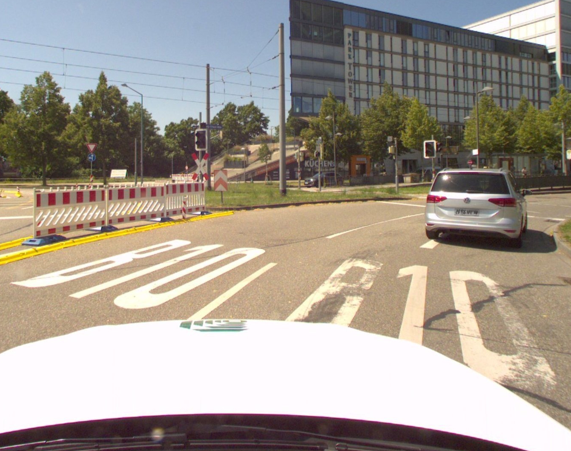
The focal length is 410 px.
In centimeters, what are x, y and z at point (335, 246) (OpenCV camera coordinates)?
(92, 38, 884)

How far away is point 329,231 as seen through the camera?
11.0 m

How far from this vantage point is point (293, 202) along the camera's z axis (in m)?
17.2

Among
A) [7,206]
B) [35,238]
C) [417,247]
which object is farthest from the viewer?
[7,206]

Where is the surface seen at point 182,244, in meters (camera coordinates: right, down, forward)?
(-2.07, 0.38, 8.12)

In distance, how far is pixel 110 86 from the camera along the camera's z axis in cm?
3991

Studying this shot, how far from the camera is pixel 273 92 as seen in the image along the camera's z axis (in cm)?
2199

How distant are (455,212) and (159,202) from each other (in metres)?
12.5

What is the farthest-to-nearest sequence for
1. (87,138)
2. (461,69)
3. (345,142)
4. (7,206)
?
(461,69)
(345,142)
(87,138)
(7,206)

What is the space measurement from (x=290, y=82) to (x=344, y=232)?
12360 mm

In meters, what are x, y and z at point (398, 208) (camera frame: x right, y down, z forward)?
(4.26, -0.73, 17.52)

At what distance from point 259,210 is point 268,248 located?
6992mm

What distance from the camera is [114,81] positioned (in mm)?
42203

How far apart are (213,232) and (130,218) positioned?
2343 millimetres

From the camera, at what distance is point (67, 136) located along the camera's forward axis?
42437 mm

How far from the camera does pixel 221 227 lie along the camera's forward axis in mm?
10514

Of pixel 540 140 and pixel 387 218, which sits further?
pixel 540 140

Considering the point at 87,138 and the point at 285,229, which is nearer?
the point at 285,229

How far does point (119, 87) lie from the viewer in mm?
42620

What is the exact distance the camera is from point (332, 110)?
50.5 meters

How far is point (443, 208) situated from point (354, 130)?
44142 millimetres

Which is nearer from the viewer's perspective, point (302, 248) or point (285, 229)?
point (302, 248)

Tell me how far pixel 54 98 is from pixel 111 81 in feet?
23.4
